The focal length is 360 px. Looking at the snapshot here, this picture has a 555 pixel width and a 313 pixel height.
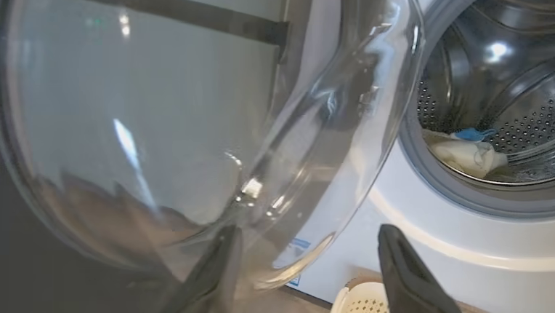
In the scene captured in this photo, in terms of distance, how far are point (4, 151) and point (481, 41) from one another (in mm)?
784

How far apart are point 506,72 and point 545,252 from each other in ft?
1.30

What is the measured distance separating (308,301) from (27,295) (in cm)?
58.7

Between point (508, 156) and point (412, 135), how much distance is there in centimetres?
26.5

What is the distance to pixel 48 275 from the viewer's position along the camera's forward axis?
0.656 ft

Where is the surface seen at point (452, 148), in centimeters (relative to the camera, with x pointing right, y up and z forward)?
(30.7, 1.4, 60.3)

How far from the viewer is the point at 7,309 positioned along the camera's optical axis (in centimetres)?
18.6

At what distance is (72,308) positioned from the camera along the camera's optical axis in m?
0.22

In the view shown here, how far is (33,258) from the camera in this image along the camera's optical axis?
0.617 feet

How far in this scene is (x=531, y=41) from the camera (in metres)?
0.64

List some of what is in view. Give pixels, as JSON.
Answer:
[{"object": "glass bowl", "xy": [174, 96]}]

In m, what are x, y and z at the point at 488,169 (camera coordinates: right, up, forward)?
(0.371, -0.022, 0.594)

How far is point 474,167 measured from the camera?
23.28 inches

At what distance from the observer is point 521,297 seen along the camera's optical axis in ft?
1.61

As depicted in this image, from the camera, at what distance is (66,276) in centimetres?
21.0
